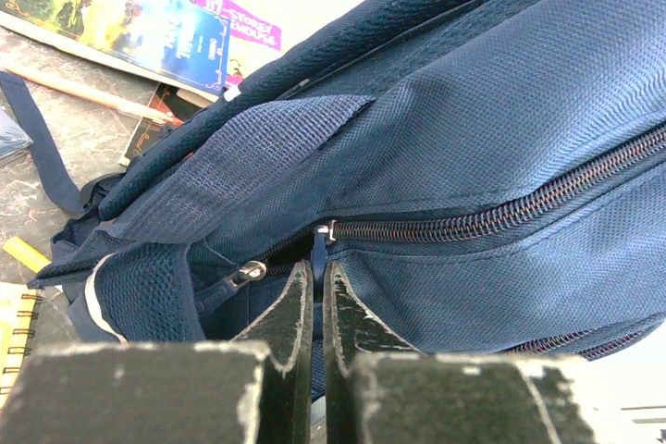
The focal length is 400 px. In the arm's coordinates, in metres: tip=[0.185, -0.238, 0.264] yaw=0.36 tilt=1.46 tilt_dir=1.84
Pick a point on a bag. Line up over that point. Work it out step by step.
Bag: pixel (533, 231)
Spot straight below the gripper: (112, 375)
Error right in the image ≈ 0.040 m
Error up in the image ≈ 0.005 m
Image right, in the arm's axes = (cos(yaw), sin(yaw)) = (cos(0.36), sin(0.36)) = (0.936, 0.352)
Image up, in the arm's axes = (-sin(yaw), cos(yaw)) = (-0.352, 0.936)
Move = error right × image right + error up × image up = 0.040 × (0.936, 0.352) + 0.005 × (-0.352, 0.936) = (0.036, 0.019) m
Target = tip + move = (0.185, -0.238) + (0.036, 0.019) = (0.221, -0.219) m
Length of the move = √(0.036² + 0.019²) = 0.041 m
Already lined up (within 0.02 m)? 0.041 ≥ 0.02, so no
